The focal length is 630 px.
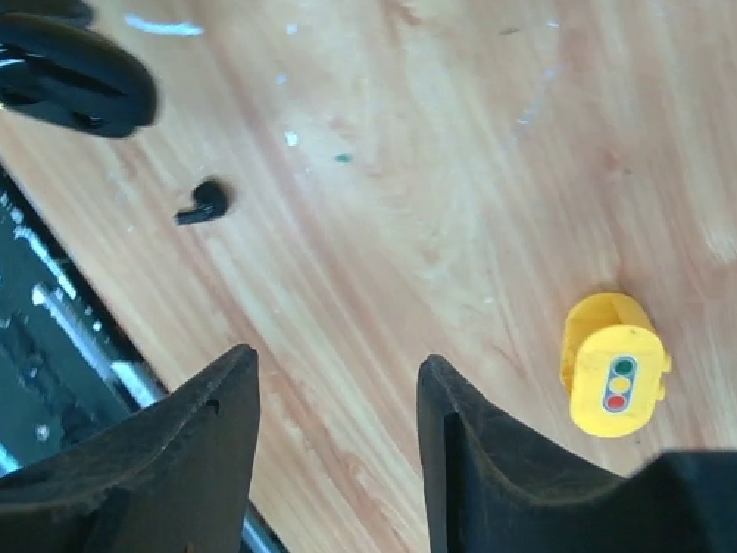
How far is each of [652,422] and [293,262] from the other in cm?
20.7

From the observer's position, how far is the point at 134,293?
0.333 metres

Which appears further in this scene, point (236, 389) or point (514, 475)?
point (236, 389)

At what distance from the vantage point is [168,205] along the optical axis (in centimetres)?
30.7

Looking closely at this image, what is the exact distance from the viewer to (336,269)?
0.314 m

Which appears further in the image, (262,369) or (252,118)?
(262,369)

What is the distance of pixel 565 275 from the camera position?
302mm

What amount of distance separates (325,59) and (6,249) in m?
0.199

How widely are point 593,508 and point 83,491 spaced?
53mm

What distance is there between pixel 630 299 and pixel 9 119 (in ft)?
1.004

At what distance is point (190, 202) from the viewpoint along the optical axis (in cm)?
30.5

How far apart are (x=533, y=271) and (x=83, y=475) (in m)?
0.256

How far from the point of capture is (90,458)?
0.271 ft

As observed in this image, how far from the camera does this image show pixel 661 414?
0.332 metres

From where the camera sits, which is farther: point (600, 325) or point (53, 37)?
point (600, 325)

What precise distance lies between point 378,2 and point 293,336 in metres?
0.168

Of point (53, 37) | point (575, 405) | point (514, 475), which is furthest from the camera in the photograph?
point (575, 405)

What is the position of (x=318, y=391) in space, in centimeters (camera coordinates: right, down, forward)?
(-2.8, 6.4, 34.9)

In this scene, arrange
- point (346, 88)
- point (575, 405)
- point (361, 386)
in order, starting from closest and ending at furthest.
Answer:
point (346, 88)
point (575, 405)
point (361, 386)

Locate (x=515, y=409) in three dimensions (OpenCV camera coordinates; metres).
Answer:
(0.079, 0.072, 0.340)

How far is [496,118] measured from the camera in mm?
272

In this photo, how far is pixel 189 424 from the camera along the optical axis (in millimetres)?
96

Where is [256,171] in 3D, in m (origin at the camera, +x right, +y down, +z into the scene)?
(-0.052, -0.049, 0.295)
